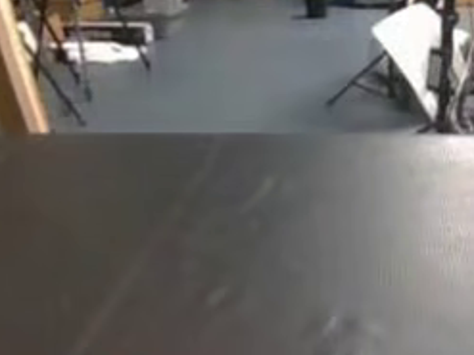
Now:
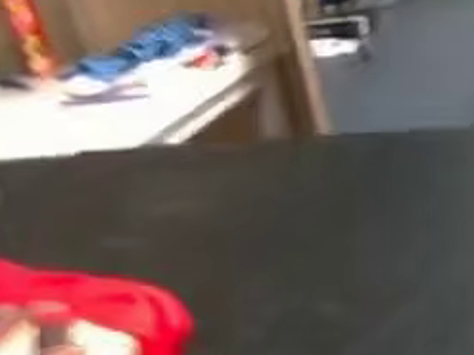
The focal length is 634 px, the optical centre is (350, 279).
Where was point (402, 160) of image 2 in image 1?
[43, 167]
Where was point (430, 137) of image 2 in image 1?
[93, 141]
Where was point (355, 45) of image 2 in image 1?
[138, 52]
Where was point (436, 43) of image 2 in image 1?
[223, 58]
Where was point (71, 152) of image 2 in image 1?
out of view
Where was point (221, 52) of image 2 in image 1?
out of view
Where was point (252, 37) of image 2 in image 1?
out of view
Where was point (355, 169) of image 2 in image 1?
out of view
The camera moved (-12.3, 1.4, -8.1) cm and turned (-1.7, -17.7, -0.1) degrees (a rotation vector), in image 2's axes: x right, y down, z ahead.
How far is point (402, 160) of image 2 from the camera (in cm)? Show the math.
Same point in image 1: (43, 167)
Lens distortion: small
With the camera's turn undone = (43, 167) rotated by (1.7, 17.7, 0.1) degrees = (259, 158)
Shift in x = 259 - 402 = -143 px
Pixels from centre = 259 - 350 = -91 px
Depth = (focal length × move right - pixels from centre × move ahead) / shift = (634 × (-12.3) - (-91) × (-8.1)) / (-143) = (-7798.2 - 737.1) / (-143) = -8535.3 / (-143) = 59.7 cm
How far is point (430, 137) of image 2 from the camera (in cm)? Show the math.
Same point in image 1: (93, 141)
Lens distortion: small
With the camera's turn undone = (93, 141) rotated by (1.7, 17.7, 0.1) degrees = (301, 131)
Shift in x = 301 - 430 = -129 px
Pixels from centre = 301 - 350 = -49 px
Depth = (focal length × move right - pixels from centre × move ahead) / shift = (634 × (-12.3) - (-49) × (-8.1)) / (-129) = (-7798.2 - 396.9) / (-129) = -8195.1 / (-129) = 63.5 cm
